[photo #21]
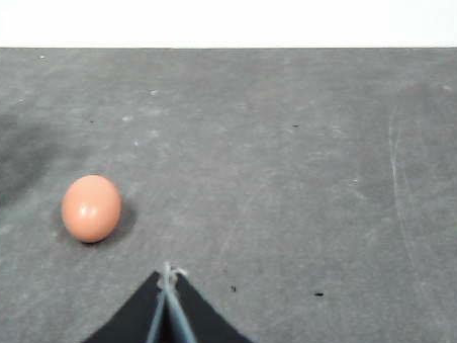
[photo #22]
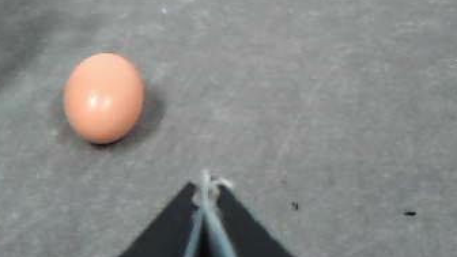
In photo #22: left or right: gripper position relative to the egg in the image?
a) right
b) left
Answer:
a
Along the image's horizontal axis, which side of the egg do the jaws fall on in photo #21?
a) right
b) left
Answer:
a
